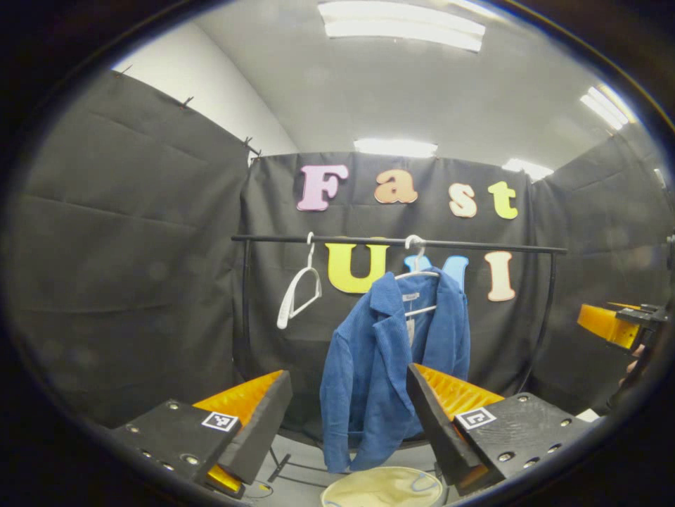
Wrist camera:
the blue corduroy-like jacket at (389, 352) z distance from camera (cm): 40
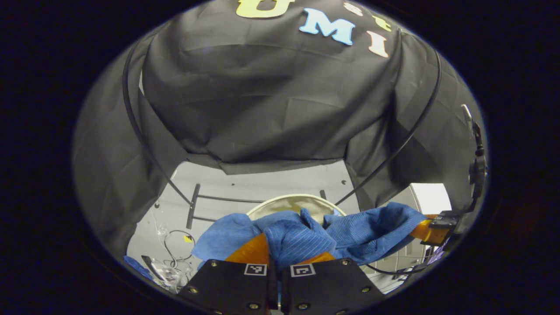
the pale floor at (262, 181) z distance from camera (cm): 99
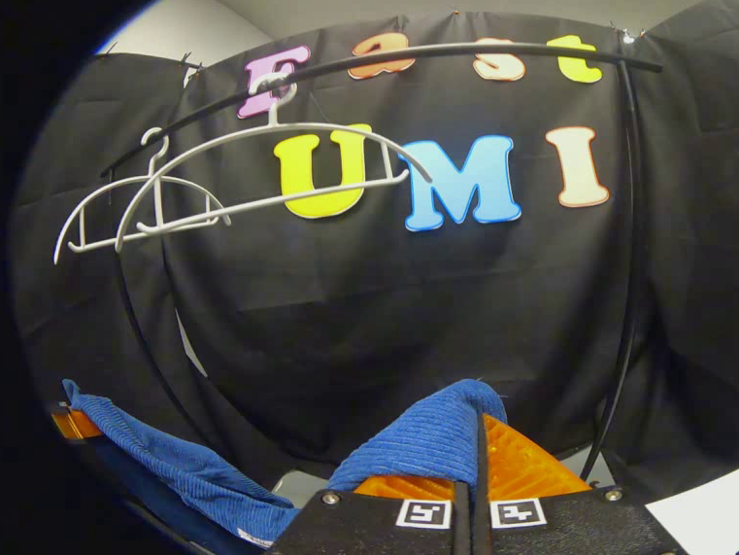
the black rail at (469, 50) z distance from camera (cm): 24
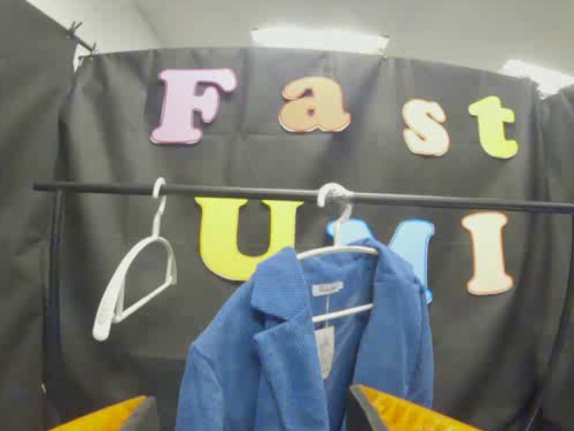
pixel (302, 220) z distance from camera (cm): 112
